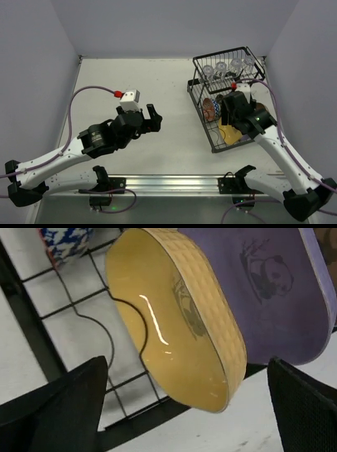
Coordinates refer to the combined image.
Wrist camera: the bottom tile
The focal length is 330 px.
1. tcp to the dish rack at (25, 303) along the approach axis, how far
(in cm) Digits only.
10.2
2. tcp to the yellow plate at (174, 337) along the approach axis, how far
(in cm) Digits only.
8.7
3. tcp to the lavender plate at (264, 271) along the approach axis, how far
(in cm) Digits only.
12.2
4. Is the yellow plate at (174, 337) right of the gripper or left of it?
left
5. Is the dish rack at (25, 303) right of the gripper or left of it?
left
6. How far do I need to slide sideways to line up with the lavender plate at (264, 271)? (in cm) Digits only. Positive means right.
6.5
